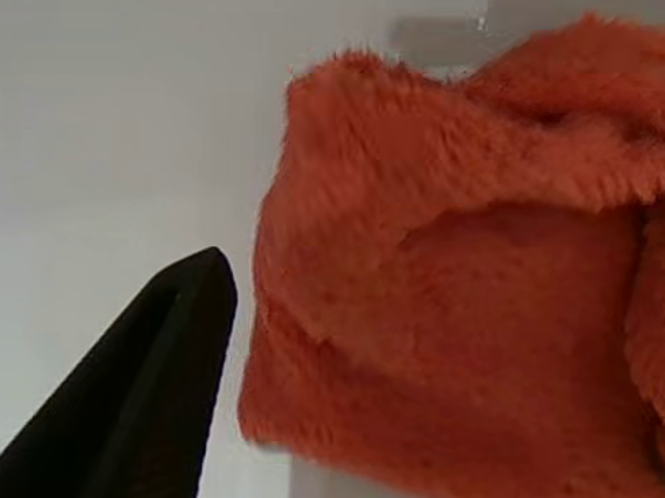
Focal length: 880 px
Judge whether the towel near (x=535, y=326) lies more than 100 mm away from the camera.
yes

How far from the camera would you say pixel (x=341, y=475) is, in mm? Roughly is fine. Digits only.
200

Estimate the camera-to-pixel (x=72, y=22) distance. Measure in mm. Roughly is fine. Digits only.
236

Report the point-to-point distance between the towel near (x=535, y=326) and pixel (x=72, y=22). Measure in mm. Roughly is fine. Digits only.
146

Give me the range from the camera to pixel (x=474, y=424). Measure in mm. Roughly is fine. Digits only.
165

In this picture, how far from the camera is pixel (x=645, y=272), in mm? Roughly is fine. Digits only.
139

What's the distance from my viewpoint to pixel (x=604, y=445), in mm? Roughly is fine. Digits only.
155

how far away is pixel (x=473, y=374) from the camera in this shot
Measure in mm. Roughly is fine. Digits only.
162

